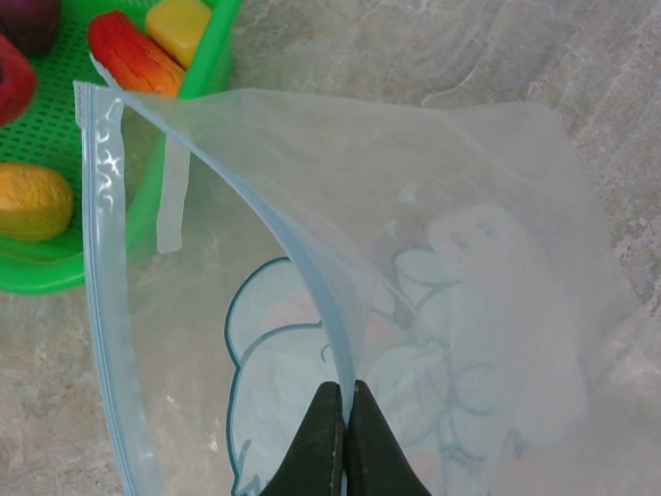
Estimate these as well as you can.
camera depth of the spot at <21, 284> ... 22 cm.
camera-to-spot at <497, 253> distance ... 31 cm.
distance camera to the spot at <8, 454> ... 30 cm.
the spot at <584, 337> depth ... 30 cm.
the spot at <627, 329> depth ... 29 cm.
